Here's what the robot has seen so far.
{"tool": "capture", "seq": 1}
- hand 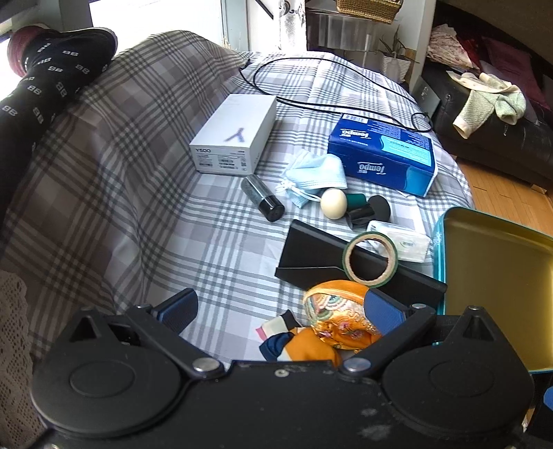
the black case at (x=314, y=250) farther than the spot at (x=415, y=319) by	15.9 cm
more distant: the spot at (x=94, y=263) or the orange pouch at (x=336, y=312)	the spot at (x=94, y=263)
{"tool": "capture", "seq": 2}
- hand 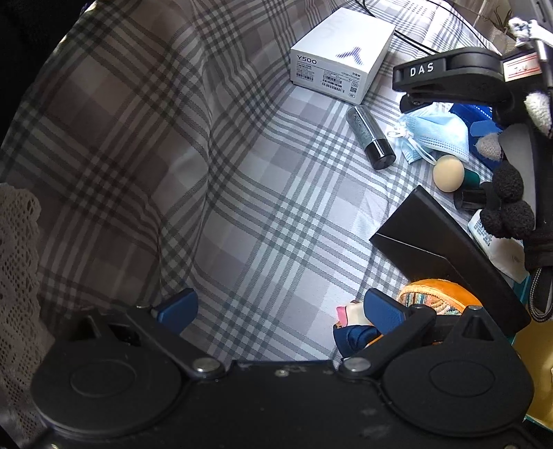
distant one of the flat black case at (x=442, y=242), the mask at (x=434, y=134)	the mask
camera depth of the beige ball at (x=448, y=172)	21.1 cm
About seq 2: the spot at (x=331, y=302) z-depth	20.2 cm
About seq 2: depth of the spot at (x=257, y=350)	19.0 cm
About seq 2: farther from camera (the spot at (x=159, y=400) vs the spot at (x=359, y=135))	the spot at (x=359, y=135)
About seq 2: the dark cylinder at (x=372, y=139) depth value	22.8 cm
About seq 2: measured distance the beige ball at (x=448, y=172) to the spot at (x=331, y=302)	16.8 cm
